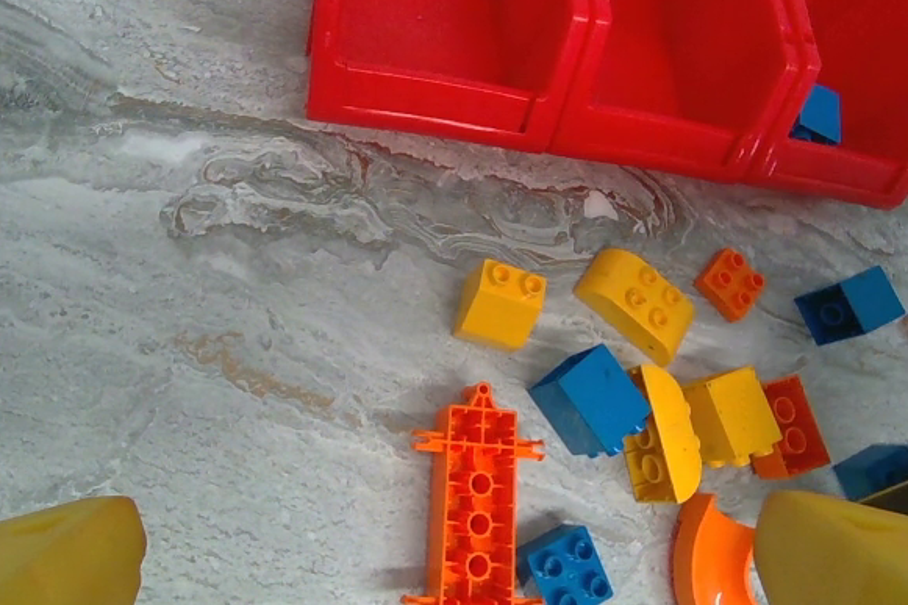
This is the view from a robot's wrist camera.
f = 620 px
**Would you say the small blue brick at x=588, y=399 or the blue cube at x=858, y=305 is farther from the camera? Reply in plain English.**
Of the small blue brick at x=588, y=399 and the blue cube at x=858, y=305, the more remote from the camera is the blue cube.

